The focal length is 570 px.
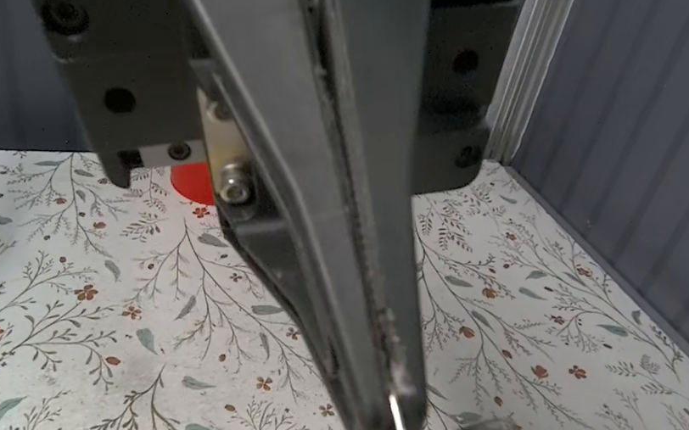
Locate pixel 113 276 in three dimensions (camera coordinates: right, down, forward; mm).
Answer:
(-212, 55, 517)

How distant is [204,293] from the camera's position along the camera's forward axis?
0.52 metres

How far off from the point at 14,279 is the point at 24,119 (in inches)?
11.14

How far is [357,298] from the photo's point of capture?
82 mm

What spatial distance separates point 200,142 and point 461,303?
18.62 inches

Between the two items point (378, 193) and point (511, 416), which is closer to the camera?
point (378, 193)

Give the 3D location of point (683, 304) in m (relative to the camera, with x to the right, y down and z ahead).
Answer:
(0.386, 0.099, 0.648)

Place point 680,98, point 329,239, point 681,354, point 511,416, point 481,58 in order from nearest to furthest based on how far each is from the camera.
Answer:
point 329,239 < point 481,58 < point 511,416 < point 681,354 < point 680,98

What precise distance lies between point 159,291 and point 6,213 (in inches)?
7.26

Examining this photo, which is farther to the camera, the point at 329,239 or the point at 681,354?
the point at 681,354

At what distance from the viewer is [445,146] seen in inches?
5.94

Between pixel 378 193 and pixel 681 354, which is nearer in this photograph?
pixel 378 193

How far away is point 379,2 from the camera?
0.10 m

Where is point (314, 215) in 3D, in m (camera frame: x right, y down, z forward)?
(-0.005, 0.001, 0.086)

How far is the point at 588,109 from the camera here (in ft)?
2.59

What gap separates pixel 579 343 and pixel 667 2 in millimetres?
386

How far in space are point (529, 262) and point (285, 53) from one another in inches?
24.50

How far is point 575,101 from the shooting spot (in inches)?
31.86

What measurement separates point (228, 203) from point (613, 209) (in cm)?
71.6

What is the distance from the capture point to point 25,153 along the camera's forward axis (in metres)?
0.66

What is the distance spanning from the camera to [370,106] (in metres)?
0.09

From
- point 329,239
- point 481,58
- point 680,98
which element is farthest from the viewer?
point 680,98

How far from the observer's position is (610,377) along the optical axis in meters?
0.54
